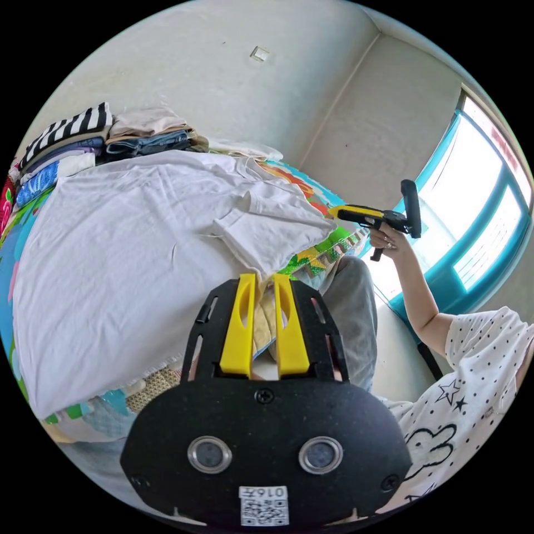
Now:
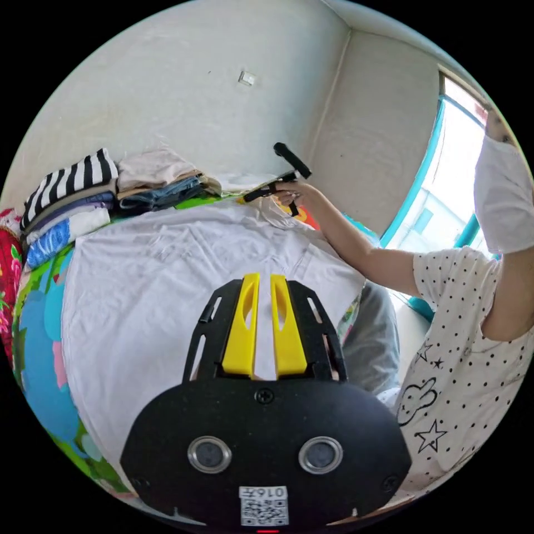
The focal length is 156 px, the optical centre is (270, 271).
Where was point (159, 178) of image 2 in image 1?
[148, 127]
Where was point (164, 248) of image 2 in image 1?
[128, 181]
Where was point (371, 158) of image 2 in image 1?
[375, 152]
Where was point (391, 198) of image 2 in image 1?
[390, 194]
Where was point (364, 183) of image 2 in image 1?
[364, 175]
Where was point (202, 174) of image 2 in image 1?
[192, 130]
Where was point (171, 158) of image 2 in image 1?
[166, 114]
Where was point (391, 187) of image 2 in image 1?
[391, 183]
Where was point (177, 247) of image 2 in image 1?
[139, 180]
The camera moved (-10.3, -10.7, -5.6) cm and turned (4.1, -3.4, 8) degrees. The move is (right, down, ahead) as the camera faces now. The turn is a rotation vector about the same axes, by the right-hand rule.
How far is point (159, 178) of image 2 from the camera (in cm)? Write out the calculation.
In image 1: (148, 127)
Lens distortion: too large to triangulate
Depth ~ 44.6 cm
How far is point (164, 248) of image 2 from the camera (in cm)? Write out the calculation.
In image 1: (128, 181)
Lens distortion: too large to triangulate
Depth ~ 37.1 cm
